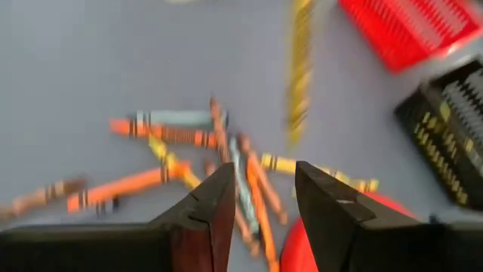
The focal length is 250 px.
**Question:** Is the separation between the crayon at (x=124, y=127) and the tool tip below 300 mm?
**Answer:** yes

